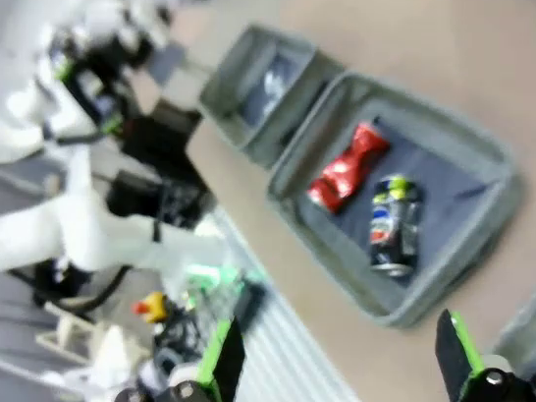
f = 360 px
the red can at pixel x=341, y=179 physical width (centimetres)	4.7
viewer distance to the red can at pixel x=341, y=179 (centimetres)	47.7
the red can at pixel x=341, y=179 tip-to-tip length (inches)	4.9
